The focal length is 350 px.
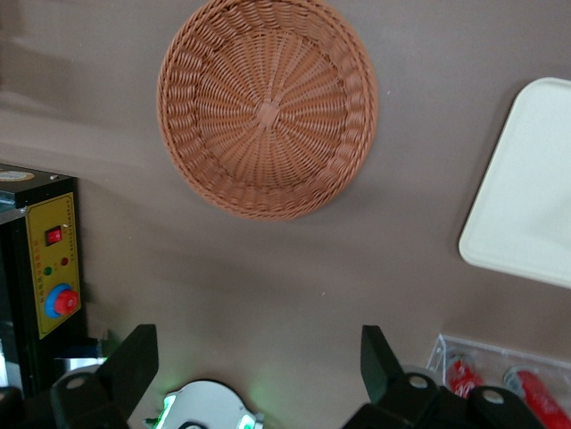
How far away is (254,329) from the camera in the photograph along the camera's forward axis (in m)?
0.63

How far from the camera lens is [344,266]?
22.06 inches

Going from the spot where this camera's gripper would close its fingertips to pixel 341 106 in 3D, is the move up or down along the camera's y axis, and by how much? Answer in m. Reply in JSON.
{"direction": "up", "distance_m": 0.206}

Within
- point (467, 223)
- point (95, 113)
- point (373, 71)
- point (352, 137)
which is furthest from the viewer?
point (95, 113)

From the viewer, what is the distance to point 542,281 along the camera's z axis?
0.52m

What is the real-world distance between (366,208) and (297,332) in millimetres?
255

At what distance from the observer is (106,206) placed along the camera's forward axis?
59.1 centimetres

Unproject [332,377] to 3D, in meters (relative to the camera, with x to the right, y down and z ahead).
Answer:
(0.082, 0.291, 0.634)

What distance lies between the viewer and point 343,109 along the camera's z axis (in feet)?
1.55

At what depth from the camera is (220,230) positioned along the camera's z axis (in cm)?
57.3

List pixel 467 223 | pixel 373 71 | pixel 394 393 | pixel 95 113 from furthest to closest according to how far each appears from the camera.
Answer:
pixel 95 113 > pixel 467 223 > pixel 373 71 > pixel 394 393

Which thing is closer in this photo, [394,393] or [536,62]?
[394,393]

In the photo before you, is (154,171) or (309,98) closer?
(309,98)

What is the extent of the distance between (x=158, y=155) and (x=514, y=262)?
569mm

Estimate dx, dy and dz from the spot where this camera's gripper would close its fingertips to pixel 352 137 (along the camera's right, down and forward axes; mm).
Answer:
(99, -162, 299)

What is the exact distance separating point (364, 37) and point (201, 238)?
38.8cm

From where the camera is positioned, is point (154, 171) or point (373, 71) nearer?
point (373, 71)

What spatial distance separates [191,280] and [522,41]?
1.958ft

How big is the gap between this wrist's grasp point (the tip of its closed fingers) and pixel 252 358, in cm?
53.1

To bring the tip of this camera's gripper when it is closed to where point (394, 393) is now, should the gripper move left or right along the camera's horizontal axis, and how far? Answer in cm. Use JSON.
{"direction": "right", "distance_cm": 4.3}

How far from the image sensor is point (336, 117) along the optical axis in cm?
47.9

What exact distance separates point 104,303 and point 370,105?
1.935 feet

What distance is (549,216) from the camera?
0.49 metres

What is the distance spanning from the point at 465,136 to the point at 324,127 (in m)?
0.19

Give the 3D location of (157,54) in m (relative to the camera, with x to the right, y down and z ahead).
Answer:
(-0.190, -0.238, 0.500)

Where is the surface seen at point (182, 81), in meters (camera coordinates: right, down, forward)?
(-0.145, -0.189, 0.474)

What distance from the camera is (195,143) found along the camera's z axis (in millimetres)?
513
